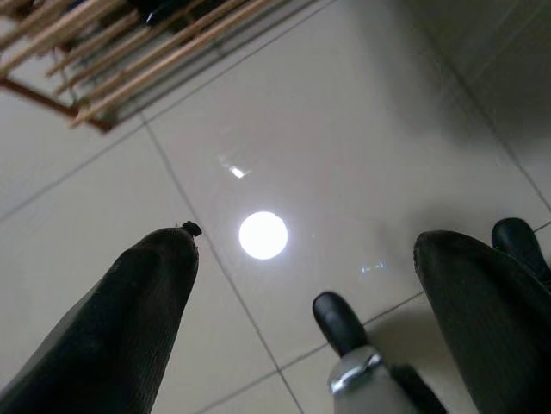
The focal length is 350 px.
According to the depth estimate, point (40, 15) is 47 cm from the camera.
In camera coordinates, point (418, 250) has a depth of 10 cm.
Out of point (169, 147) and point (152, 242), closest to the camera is point (152, 242).
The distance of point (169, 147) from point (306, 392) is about 56 cm.
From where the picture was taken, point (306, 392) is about 65 cm away.
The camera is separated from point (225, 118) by 72 cm.
